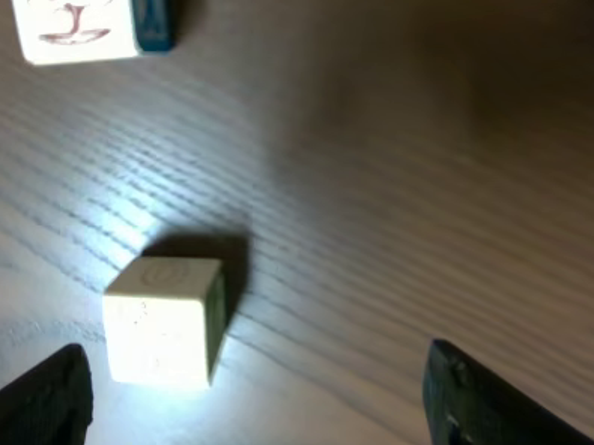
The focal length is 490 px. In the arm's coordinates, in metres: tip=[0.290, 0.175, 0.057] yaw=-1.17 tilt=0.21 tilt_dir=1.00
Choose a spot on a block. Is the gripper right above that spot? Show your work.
Block: at (164, 299)
Spot straight below the gripper: (274, 259)
Gap right in the picture ≈ -0.028 m
Gap up in the picture ≈ -0.003 m
Picture right, in the arm's axes = (cos(yaw), sin(yaw)) = (cos(-1.17), sin(-1.17)) = (0.390, -0.921)
Picture up, in the arm's axes = (-sin(yaw), cos(yaw)) = (0.921, 0.390)
Move = gap right × picture right + gap up × picture up = -0.028 × (0.390, -0.921) + (-0.003) × (0.921, 0.390) = (-0.014, 0.025) m
Target = tip + move = (0.290, 0.175) + (-0.014, 0.025) = (0.276, 0.200) m
Length of the move = √((-0.014)² + 0.025²) = 0.029 m
Lined up (within 0.02 m)? 0.029 ≥ 0.02, so no
